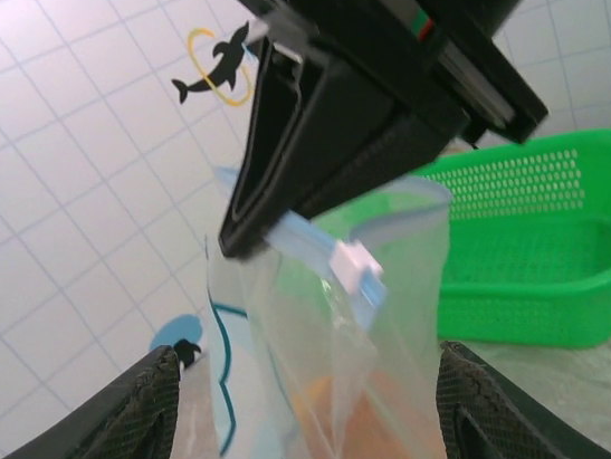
What's the depth of the spot at pixel [441, 299] in this frame? (in millimetres) -> 386 mm
What's the depth of the spot at pixel [477, 303] in this frame? (in millimetres) -> 370 mm
What's the depth of the spot at pixel [19, 246] in this frame? (in millimetres) -> 526 mm
What's the depth of the spot at pixel [382, 181] in this frame? (in millimetres) -> 135 mm
What's the depth of the spot at pixel [459, 254] in this frame? (in millimetres) -> 551 mm
What's the depth of the spot at pixel [353, 83] in this frame? (in millimetres) -> 109 mm
